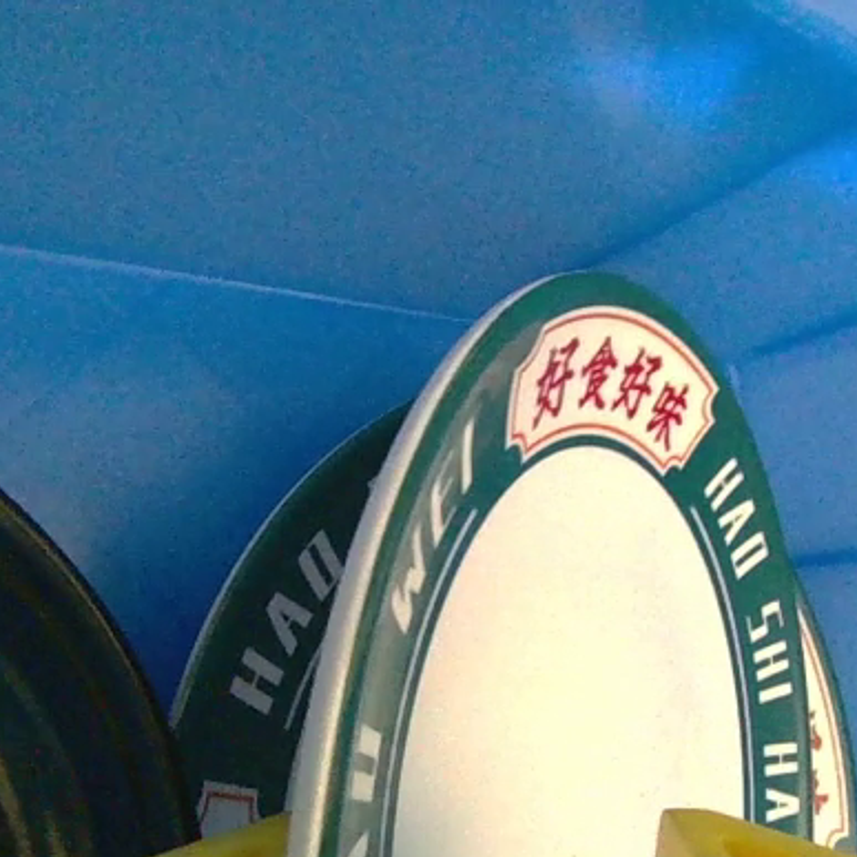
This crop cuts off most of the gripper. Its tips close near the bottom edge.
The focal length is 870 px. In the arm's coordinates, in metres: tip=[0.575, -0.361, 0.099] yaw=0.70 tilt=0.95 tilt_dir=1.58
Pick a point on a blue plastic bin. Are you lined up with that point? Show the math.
Blue plastic bin: at (136, 244)
Spot straight below the gripper: (394, 839)
Error right in the image ≈ -0.027 m
Error up in the image ≈ 0.086 m
Image right, in the arm's axes = (cos(yaw), sin(yaw)) = (cos(0.70), sin(0.70)) = (0.765, 0.644)
Image up, in the arm's axes = (-sin(yaw), cos(yaw)) = (-0.644, 0.765)
Move = error right × image right + error up × image up = -0.027 × (0.765, 0.644) + 0.086 × (-0.644, 0.765) = (-0.076, 0.048) m
Target = tip + move = (0.575, -0.361) + (-0.076, 0.048) = (0.499, -0.313) m
Length of the move = √((-0.076)² + 0.048²) = 0.090 m
Lined up (within 0.02 m)? 0.090 ≥ 0.02, so no
